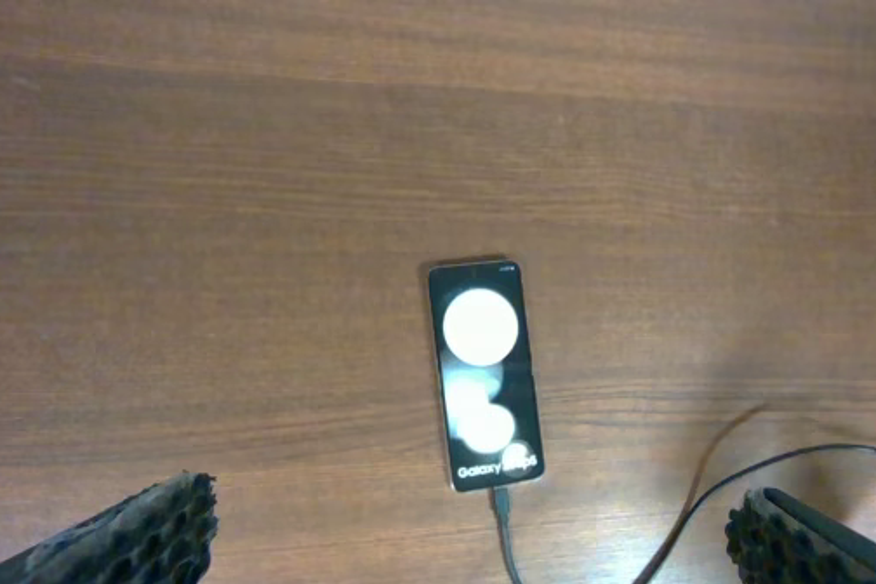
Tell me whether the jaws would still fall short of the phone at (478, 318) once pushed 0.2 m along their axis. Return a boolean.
true
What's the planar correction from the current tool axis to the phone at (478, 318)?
0.005 m left and 0.116 m down
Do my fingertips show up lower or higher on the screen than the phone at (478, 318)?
lower
